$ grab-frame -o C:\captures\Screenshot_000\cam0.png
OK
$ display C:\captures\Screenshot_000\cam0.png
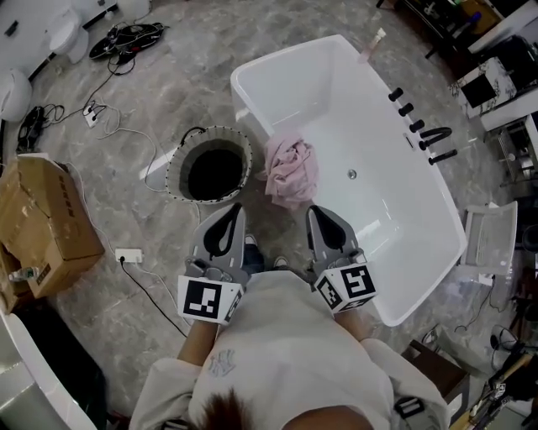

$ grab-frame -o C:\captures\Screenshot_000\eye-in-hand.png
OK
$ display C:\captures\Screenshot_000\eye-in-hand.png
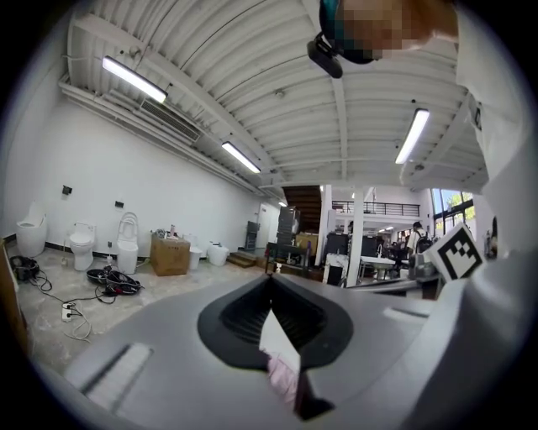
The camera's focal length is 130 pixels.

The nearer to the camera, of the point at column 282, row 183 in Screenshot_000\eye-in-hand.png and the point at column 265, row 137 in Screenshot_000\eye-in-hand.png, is the point at column 265, row 137 in Screenshot_000\eye-in-hand.png.
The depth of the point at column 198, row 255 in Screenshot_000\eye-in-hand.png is 2.45 meters.
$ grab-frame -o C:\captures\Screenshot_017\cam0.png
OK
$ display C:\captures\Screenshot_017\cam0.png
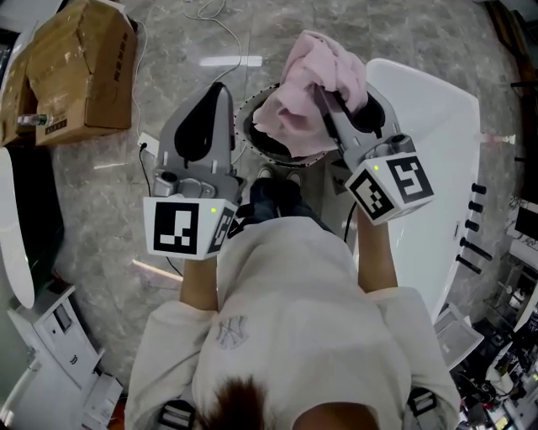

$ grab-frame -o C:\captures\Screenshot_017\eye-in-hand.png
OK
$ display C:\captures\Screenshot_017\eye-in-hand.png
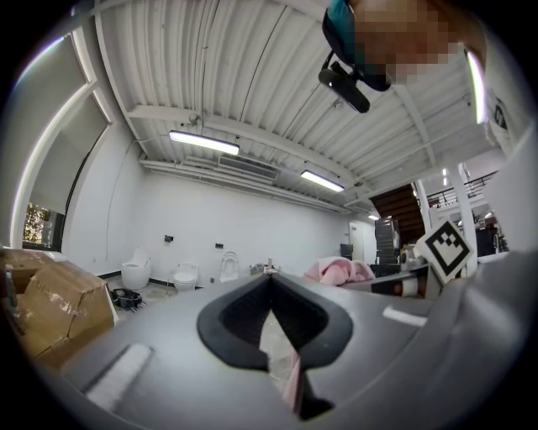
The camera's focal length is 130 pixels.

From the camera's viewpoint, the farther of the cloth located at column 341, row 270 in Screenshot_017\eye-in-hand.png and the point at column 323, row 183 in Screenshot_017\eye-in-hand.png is the point at column 323, row 183 in Screenshot_017\eye-in-hand.png.
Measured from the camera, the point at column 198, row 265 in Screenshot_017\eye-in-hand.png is 2.18 meters away.
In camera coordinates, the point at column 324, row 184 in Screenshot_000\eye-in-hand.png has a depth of 3.30 meters.
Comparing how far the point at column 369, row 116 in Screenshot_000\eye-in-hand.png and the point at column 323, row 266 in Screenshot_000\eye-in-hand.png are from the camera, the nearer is the point at column 369, row 116 in Screenshot_000\eye-in-hand.png.
